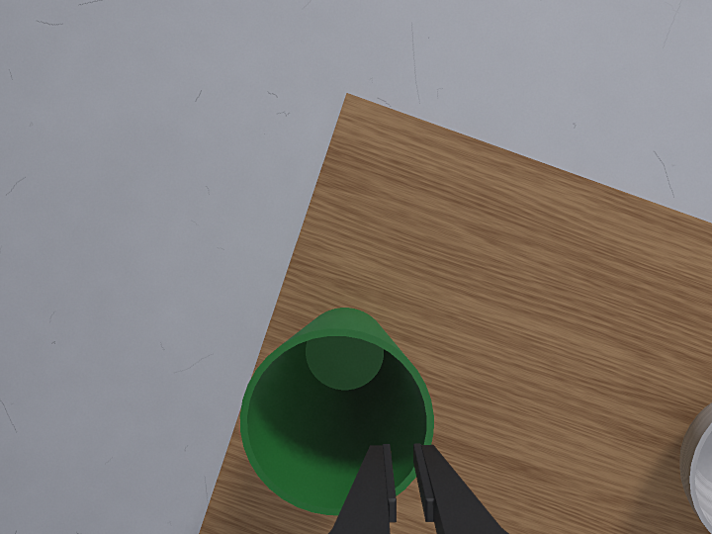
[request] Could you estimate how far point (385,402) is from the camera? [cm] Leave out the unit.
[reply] 25.9
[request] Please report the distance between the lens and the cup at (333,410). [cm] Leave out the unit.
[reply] 27.3
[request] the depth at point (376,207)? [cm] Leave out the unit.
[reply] 29.2
